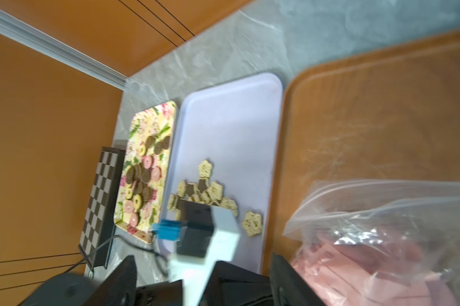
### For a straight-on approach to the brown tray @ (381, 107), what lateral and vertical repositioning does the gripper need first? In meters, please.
0.177 metres right and 0.042 metres up

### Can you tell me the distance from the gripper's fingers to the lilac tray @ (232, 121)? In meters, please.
0.257 metres

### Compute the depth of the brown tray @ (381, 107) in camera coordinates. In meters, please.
0.193 metres

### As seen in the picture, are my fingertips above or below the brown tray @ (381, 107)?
below

